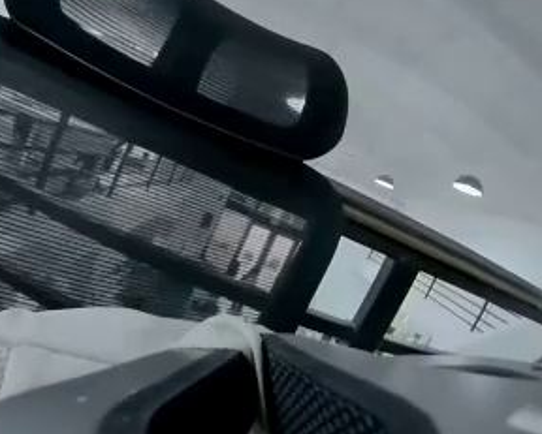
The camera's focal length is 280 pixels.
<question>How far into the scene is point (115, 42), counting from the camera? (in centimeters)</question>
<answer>About 20.9 centimeters.</answer>
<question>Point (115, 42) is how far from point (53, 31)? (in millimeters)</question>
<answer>About 57 millimeters.</answer>
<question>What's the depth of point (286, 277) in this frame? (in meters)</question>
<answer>About 0.356 meters.</answer>
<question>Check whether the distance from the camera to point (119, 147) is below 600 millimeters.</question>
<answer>Yes.</answer>
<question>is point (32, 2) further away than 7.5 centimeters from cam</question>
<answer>Yes.</answer>
